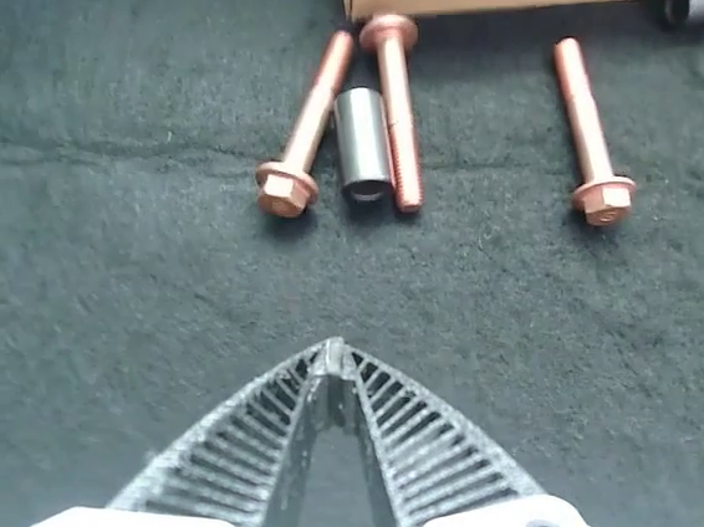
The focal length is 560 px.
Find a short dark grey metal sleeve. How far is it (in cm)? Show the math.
Pixel: (360, 117)
Edges: (355, 89), (370, 201)
Apparent span = √((370 - 355)² + (201 - 89)²) = 113 px
True span ≈ 4.5 cm
Distance from the camera = focal length · true span / apparent span = 560 · 4.5 / 113 = 22.3 cm
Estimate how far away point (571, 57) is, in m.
0.233
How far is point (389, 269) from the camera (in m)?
0.200
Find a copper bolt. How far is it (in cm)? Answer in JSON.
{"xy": [602, 198], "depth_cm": 19.7}
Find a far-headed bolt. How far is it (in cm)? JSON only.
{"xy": [389, 36], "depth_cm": 23.5}
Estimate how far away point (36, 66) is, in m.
0.248
